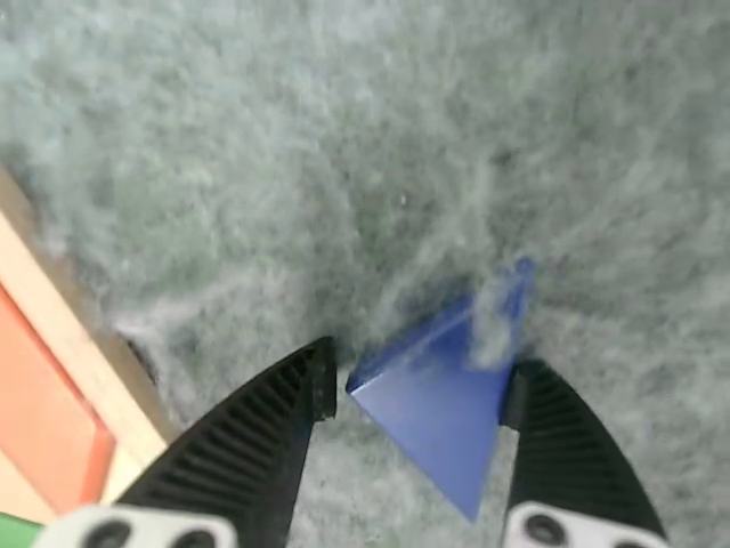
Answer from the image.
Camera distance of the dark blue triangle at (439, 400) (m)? 0.118m
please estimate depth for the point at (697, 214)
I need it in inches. 4.1in
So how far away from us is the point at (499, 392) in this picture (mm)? 119mm
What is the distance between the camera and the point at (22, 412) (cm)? 12.5cm
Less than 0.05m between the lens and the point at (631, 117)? no
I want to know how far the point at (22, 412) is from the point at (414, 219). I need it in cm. 10.4cm
